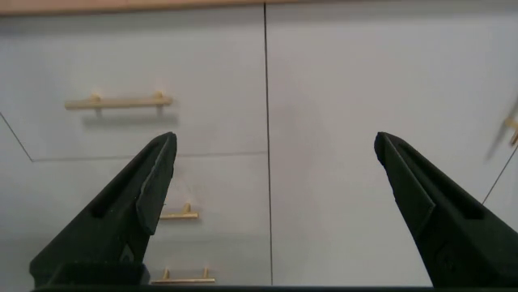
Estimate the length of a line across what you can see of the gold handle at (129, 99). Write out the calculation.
Physical size ≈ 13.8 cm
Edges: (64, 103), (170, 98)
Size in the image = √((170 − 64)² + (103 − 98)²) = 106 px
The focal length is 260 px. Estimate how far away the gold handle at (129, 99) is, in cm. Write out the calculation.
Distance = focal length × physical size ÷ size in the image = 260 × 13.8 ÷ 106 = 33.8 cm
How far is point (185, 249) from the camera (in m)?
0.589
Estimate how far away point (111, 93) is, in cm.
35.8
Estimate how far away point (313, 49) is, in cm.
32.5
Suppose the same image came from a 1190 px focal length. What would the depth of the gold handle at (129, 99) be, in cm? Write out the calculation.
Distance = focal length × physical size ÷ size in the image = 1190 × 13.8 ÷ 106 = 154.9 cm
